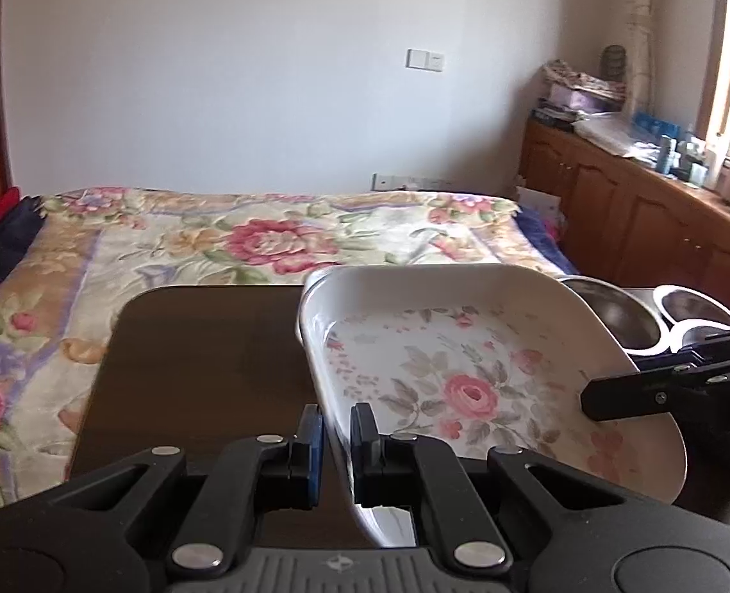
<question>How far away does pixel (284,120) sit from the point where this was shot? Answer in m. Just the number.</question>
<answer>1.98</answer>
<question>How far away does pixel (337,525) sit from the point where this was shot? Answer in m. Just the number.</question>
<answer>0.24</answer>
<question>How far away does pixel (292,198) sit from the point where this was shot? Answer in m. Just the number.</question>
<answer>1.39</answer>
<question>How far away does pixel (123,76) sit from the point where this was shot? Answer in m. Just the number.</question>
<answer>1.68</answer>
